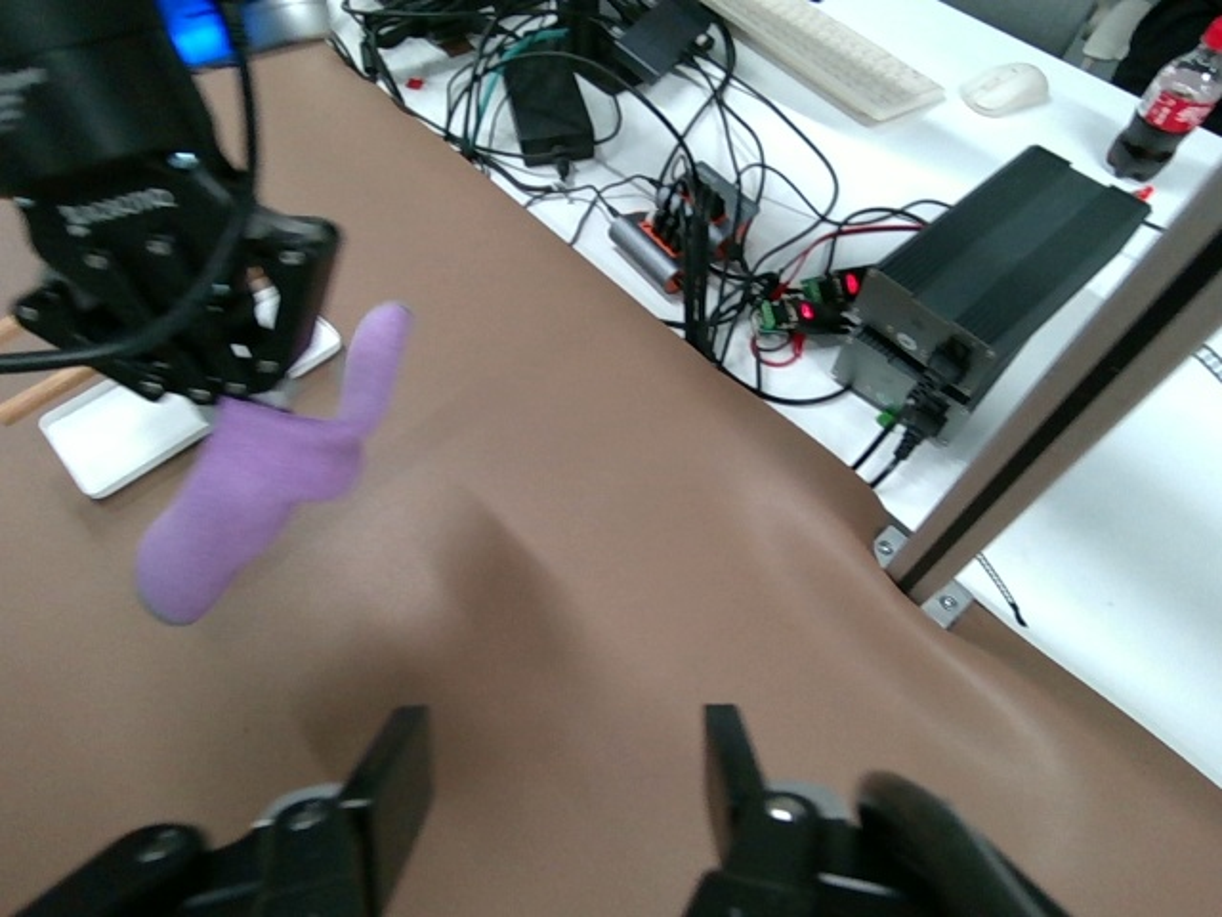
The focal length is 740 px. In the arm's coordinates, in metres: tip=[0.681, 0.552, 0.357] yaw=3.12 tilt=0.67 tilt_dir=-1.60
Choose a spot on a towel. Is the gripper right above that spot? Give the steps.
Towel: pixel (256, 497)
Where the gripper would land: (594, 847)
Offset right in the image ≈ -0.147 m
Offset up in the image ≈ 0.124 m
Image right, in the arm's axes = (cos(yaw), sin(yaw)) = (cos(3.12), sin(3.12)) = (-1.000, 0.022)
Image up, in the arm's axes = (-sin(yaw), cos(yaw)) = (-0.022, -1.000)
Move = offset right × image right + offset up × image up = -0.147 × (-1.000, 0.022) + 0.124 × (-0.022, -1.000) = (0.144, -0.127) m
Target = tip + move = (0.681, 0.552) + (0.144, -0.127) = (0.825, 0.425) m
Length of the move = √(0.144² + (-0.127)²) = 0.192 m
Lined up (within 0.02 m)? 0.192 ≥ 0.02, so no
